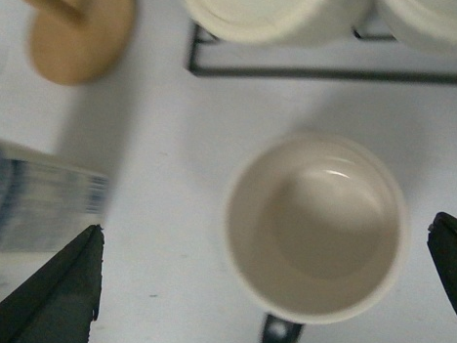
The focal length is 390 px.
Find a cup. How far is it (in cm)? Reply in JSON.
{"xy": [316, 220], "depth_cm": 27.6}
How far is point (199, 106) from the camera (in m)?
0.337
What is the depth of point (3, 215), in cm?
23.3
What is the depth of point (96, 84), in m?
0.384
